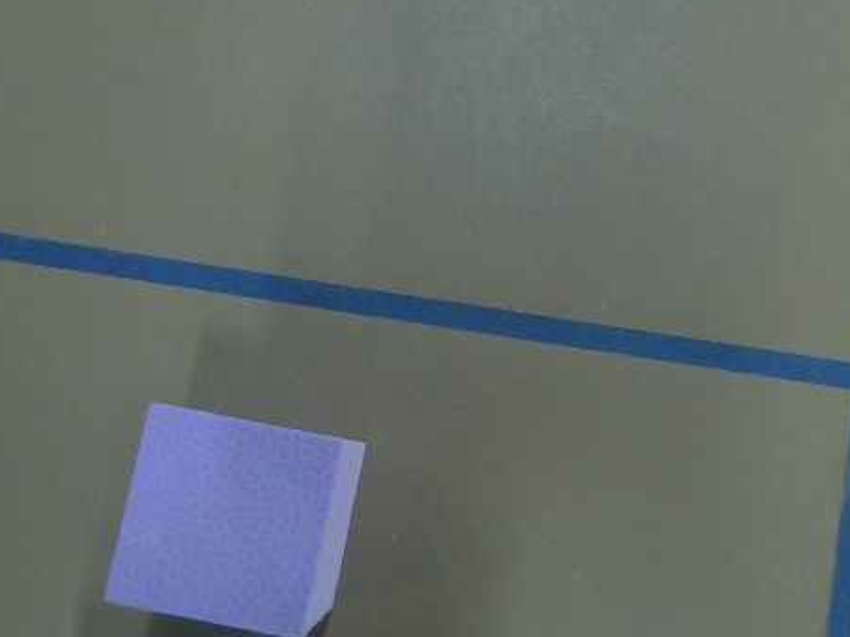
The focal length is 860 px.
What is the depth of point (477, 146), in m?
0.332
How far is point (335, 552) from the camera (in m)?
0.294
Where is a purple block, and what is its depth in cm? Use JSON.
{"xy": [234, 529], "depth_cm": 25.7}
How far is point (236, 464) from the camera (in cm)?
25.9
